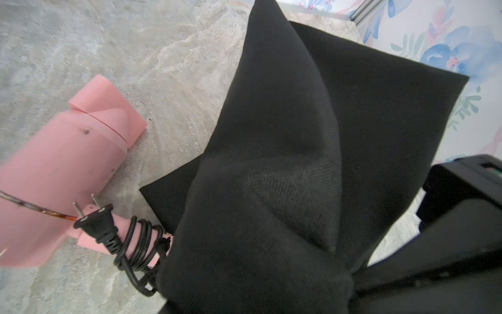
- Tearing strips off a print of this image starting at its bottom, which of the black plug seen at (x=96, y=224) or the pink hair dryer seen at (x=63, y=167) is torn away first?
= the black plug
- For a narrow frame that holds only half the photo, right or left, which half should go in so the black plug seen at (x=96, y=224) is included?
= left
